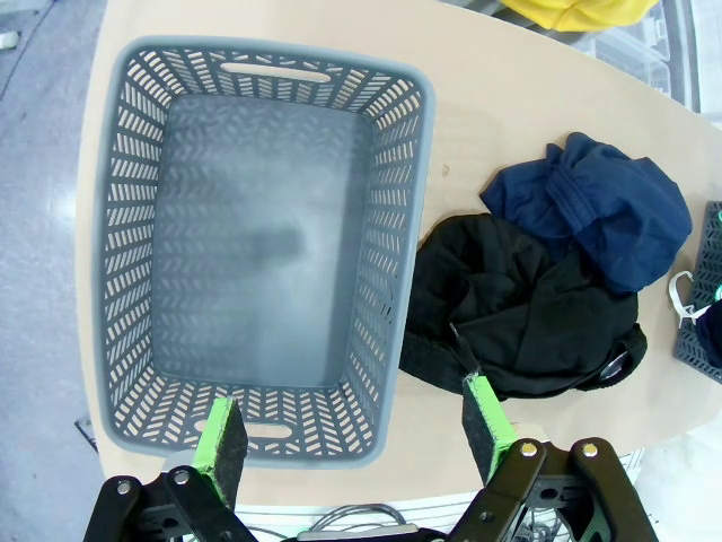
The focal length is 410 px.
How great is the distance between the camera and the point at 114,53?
311 mm

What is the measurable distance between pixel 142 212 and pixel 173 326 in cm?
12.0

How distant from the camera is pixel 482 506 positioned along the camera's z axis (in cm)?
7.9

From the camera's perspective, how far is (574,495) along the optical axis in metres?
0.091

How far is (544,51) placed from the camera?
0.399 m

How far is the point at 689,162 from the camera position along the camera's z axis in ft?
1.567

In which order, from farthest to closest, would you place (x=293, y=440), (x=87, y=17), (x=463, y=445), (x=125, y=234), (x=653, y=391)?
(x=87, y=17)
(x=653, y=391)
(x=463, y=445)
(x=293, y=440)
(x=125, y=234)

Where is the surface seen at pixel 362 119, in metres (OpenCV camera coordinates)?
(0.002, -0.149, 0.373)

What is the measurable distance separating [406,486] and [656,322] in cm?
44.9

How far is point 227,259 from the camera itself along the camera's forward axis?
373mm

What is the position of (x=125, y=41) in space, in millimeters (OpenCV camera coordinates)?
(-234, -233, 311)

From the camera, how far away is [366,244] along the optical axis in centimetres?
37.9

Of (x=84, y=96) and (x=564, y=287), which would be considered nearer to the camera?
(x=564, y=287)

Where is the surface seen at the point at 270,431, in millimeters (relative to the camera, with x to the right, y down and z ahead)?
(-85, 148, 359)

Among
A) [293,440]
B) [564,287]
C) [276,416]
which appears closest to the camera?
[293,440]

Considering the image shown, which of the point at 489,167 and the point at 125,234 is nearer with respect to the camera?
the point at 125,234

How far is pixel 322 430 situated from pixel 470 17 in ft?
1.474

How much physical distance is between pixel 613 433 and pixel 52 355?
164.7 cm

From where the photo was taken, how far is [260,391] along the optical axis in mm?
394

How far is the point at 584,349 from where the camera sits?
0.375 meters

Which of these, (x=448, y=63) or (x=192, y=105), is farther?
(x=448, y=63)

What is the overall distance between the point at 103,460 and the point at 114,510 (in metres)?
0.435

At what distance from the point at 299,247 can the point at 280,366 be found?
0.123 m
